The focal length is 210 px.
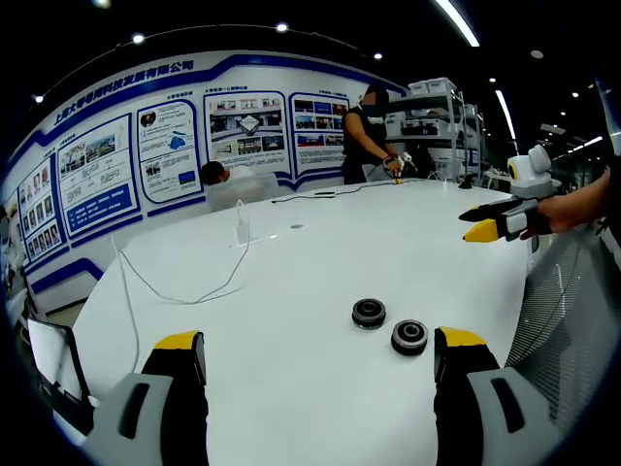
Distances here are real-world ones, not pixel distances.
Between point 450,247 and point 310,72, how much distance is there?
280.7 centimetres

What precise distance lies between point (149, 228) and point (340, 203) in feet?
6.677

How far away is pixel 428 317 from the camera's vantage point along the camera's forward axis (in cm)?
23.1

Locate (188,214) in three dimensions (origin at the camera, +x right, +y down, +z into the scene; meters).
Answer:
(-1.368, -0.258, 1.884)

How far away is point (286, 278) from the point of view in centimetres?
36.6

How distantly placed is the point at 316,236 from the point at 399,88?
4.151 meters

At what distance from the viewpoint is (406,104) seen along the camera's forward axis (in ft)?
7.255

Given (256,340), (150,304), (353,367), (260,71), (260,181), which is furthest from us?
(260,71)

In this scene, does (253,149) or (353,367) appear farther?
(253,149)

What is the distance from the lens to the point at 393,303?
27.2cm

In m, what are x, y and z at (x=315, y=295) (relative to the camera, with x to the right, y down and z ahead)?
(-0.001, 0.090, 0.311)

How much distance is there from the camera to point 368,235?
0.521 meters

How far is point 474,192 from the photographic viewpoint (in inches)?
41.00

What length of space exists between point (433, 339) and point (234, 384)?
23.3 cm

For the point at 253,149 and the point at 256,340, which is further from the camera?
the point at 253,149

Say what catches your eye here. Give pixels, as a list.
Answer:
- wall posters (97, 166)
- strip light (456, 19)
- dark ceiling (330, 34)

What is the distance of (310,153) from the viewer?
8.170ft

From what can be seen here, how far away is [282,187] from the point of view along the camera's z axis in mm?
2442
